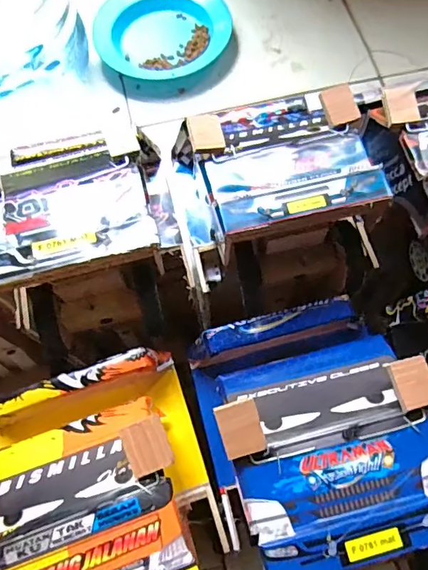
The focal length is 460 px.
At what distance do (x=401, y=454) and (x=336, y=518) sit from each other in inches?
1.73

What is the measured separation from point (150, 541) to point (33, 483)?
6.7cm

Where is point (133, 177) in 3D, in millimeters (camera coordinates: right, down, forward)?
(-48, -65, 281)

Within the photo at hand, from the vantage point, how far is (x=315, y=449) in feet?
0.73

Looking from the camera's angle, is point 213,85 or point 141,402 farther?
point 213,85

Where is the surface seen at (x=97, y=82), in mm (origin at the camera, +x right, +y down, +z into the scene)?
(-184, -320, 739)

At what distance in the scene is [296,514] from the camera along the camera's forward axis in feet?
0.69

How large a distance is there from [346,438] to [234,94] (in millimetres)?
619

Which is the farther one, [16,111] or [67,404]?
[16,111]

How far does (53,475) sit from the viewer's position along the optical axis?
0.762 feet

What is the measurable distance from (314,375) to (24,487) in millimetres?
160

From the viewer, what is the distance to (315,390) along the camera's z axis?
245 millimetres

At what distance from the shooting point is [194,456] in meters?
0.30

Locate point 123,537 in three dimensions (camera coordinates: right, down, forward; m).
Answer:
(-0.042, 0.117, 0.212)

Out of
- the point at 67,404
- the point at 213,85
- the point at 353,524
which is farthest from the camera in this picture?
the point at 213,85

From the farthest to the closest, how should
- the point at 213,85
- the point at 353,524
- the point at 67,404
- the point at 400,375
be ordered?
the point at 213,85, the point at 67,404, the point at 400,375, the point at 353,524

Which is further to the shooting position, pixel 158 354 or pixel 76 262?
pixel 158 354

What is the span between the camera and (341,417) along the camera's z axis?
230 millimetres

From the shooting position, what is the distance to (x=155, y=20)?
2.495 feet

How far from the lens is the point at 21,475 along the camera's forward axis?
0.769ft

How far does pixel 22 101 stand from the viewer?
749 millimetres

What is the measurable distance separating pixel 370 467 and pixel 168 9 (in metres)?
0.78

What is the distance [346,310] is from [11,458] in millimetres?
216
